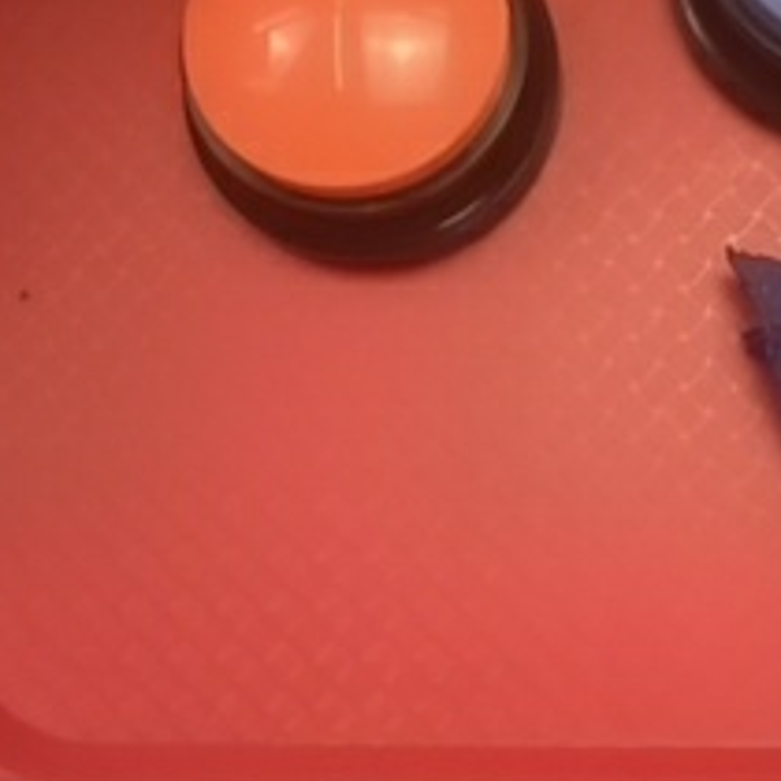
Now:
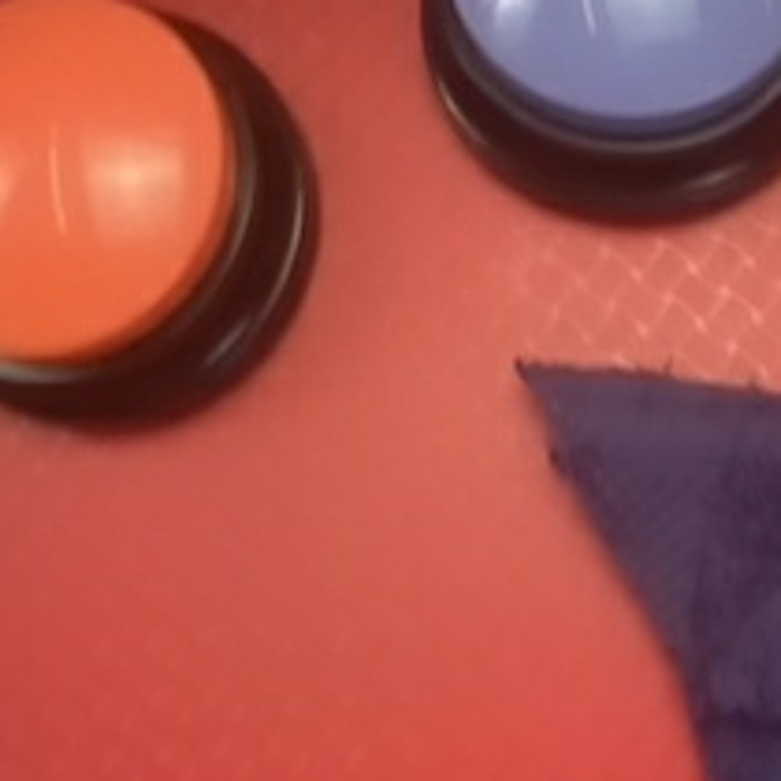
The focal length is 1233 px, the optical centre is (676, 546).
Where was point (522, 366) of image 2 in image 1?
[732, 253]
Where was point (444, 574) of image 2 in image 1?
[636, 427]
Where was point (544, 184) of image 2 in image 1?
[766, 101]
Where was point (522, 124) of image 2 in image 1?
[759, 46]
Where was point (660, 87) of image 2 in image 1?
out of view
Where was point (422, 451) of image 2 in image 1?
[628, 319]
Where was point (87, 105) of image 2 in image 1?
out of view
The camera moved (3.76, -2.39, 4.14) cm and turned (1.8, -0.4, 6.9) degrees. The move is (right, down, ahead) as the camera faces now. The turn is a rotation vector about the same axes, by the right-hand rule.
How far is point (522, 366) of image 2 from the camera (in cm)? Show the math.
In image 1: (732, 253)
Lens distortion: small
Without the rotation = (732, 253) rotated by (-1.8, 0.4, -6.9) degrees = (707, 288)
Shift in x = 707 - 522 = 185 px
Pixels from centre = 707 - 676 = 31 px
Depth = (focal length * move right - pixels from centre * move ahead) / shift = (1233 * 3.76 - 31 * 4.14) / 185 = (4636.08 - 128.34) / 185 = 4507.74 / 185 = 24.4 cm
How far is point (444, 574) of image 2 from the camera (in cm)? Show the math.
In image 1: (636, 427)
Lens distortion: small
Without the rotation = (636, 427) rotated by (-1.8, 0.4, -6.9) degrees = (633, 471)
Shift in x = 633 - 444 = 189 px
Pixels from centre = 633 - 676 = -43 px
Depth = (focal length * move right - pixels from centre * move ahead) / shift = (1233 * 3.76 - (-43) * 4.14) / 189 = (4636.08 - (-178.02)) / 189 = 4814.1 / 189 = 25.5 cm
